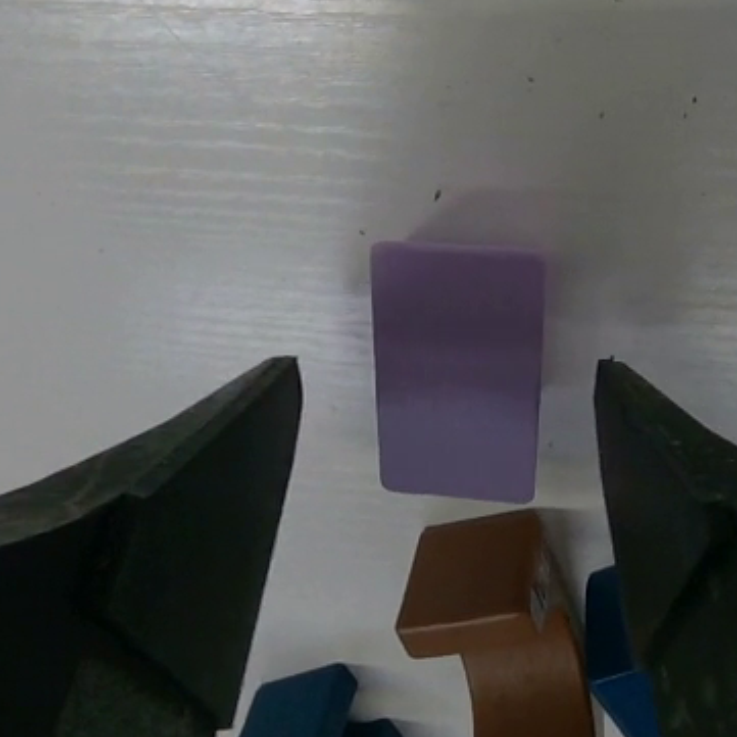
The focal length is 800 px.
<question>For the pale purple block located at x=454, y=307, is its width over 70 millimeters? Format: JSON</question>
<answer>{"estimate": false}</answer>
